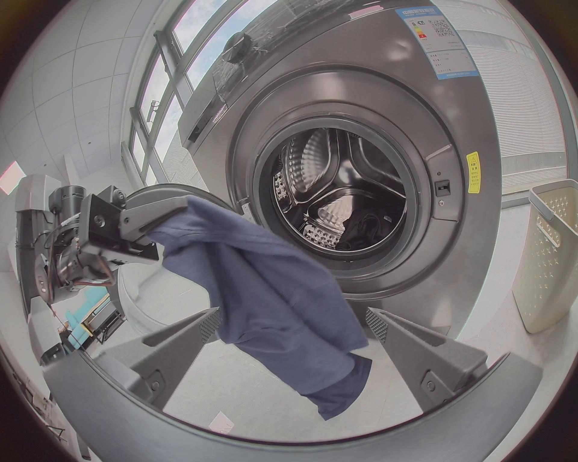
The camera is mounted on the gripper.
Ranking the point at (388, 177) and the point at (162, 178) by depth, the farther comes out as the point at (162, 178).
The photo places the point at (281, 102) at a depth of 7.9 inches.
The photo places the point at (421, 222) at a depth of 7.5 inches.
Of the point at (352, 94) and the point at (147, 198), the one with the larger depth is the point at (147, 198).
